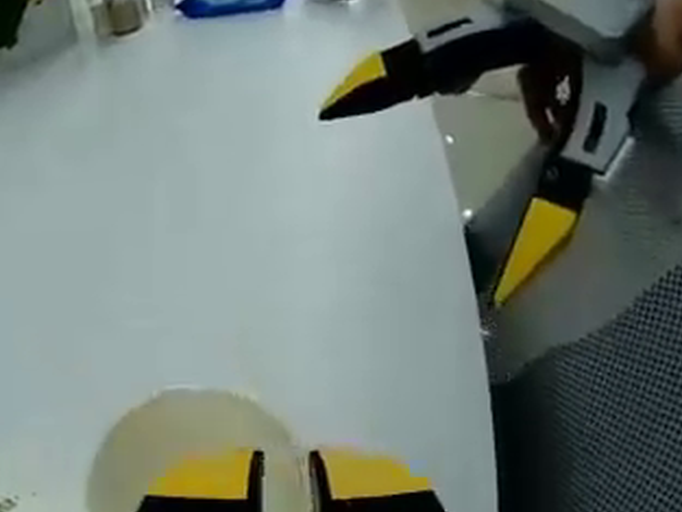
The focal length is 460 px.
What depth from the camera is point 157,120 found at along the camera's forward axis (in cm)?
42.3

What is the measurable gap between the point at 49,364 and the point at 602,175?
322mm

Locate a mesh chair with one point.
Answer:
(665, 432)

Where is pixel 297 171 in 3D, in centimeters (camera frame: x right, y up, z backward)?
(-3.5, 6.9, -37.1)

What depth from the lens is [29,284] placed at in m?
0.29

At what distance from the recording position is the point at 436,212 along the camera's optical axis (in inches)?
13.52

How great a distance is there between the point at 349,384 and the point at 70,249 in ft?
0.76

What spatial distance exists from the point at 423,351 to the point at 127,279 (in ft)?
0.66

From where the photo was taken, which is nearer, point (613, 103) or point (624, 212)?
point (613, 103)

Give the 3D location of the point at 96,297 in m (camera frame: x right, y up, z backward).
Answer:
(-0.166, -0.030, -0.283)

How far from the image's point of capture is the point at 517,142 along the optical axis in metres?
1.83

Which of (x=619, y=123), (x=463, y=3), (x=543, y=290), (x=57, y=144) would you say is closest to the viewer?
(x=619, y=123)

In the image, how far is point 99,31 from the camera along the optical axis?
60.7cm

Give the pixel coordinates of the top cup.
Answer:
(179, 423)

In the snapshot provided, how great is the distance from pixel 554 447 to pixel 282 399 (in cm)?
16.8

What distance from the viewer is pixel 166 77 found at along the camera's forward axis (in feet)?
1.59

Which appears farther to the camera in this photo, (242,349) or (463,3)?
(463,3)

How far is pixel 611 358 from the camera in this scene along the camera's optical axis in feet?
0.78

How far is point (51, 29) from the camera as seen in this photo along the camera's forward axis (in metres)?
0.55
